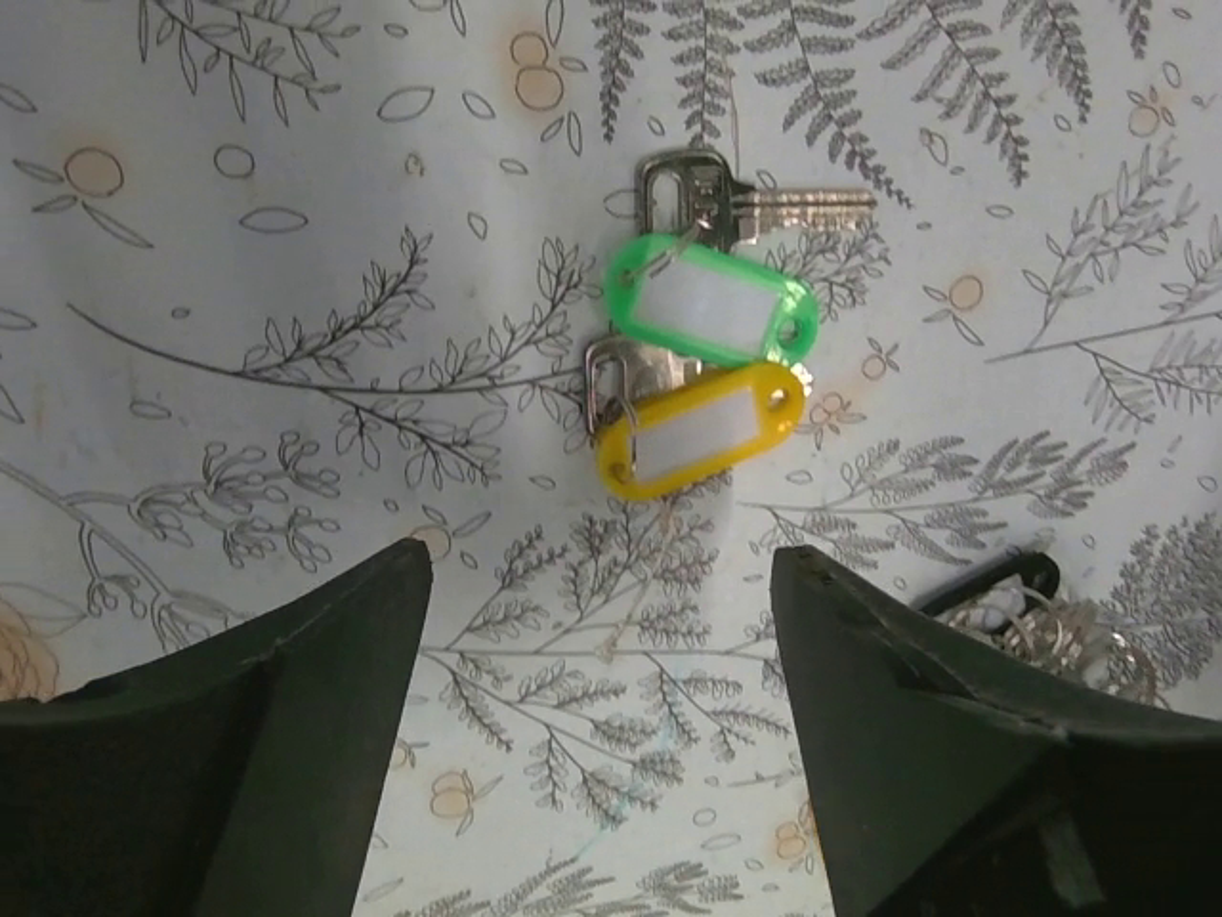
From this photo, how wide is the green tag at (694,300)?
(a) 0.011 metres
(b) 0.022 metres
b
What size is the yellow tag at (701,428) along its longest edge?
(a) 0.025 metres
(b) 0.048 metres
b
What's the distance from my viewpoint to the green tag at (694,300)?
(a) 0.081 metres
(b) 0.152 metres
b
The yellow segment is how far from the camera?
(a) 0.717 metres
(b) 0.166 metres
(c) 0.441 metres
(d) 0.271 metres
b
